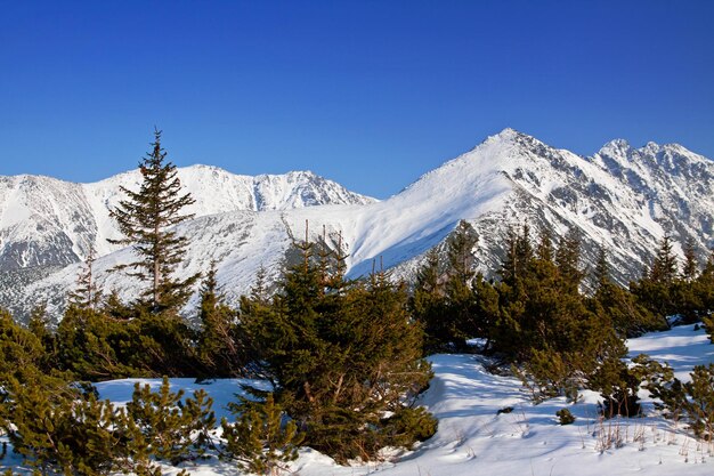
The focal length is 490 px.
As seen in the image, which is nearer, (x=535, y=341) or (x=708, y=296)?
(x=535, y=341)

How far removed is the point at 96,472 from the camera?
21.5ft

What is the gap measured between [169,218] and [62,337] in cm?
1102

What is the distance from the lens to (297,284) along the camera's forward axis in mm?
8844

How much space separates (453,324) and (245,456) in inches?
332

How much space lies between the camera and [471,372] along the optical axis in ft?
38.3

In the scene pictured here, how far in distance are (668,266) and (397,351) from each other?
57.8 meters

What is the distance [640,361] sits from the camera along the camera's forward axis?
833 cm

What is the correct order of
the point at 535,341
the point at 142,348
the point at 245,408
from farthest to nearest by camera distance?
the point at 142,348, the point at 535,341, the point at 245,408

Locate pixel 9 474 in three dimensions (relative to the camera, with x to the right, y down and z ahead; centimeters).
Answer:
(-401, 273, 562)

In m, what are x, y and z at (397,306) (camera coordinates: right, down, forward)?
(0.80, 1.36, 9.64)

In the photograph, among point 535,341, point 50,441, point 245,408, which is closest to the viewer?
point 50,441

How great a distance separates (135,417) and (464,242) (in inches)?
1688

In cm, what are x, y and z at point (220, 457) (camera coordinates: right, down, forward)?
(-202, 324, 721)

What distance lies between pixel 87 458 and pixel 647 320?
1432cm

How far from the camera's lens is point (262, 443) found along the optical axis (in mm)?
7066

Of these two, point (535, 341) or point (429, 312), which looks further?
point (429, 312)

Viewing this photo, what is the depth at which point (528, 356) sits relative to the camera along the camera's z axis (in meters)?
11.2

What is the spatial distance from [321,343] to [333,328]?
15.7 inches

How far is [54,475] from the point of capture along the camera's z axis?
6.71 metres

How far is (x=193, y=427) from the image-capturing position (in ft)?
23.7

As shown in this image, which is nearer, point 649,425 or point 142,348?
point 649,425

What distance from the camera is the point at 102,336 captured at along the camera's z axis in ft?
44.0
